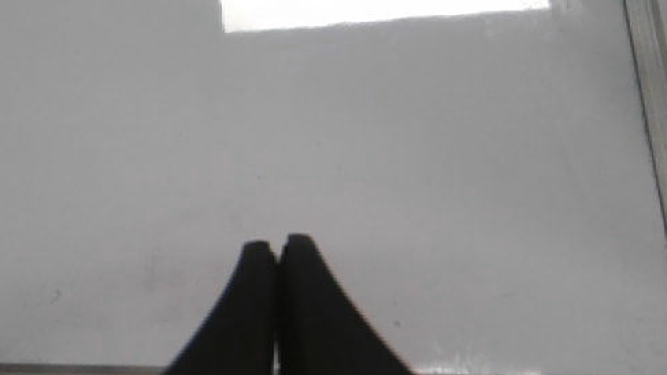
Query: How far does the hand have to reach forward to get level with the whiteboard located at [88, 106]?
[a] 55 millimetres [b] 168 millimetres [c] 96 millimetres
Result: b
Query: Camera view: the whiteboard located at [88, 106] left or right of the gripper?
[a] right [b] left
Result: b
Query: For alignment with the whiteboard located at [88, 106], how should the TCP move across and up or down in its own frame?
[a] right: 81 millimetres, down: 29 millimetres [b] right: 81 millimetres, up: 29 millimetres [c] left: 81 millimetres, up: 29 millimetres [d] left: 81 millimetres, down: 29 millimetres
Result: d
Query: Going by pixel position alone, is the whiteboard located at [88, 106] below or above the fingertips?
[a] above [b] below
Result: a
